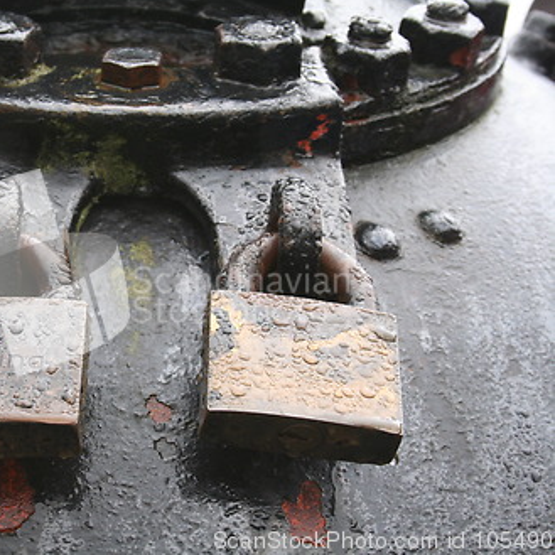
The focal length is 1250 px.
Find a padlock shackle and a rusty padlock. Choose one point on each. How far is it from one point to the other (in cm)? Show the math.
Padlock shackle: at (329, 267), depth ≈ 35.1 cm
Rusty padlock: at (302, 348), depth ≈ 32.3 cm
Offset in the image plane ≈ 2.4 cm
Depth offset = 35.1 − 32.3 = 2.8 cm
Straight-line distance = √(offset in the image plane² + depth offset²) = √(2.4² + 2.8²) = 3.7 cm
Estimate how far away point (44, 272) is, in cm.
35.6
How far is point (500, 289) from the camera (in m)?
0.407
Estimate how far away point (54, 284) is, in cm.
35.1
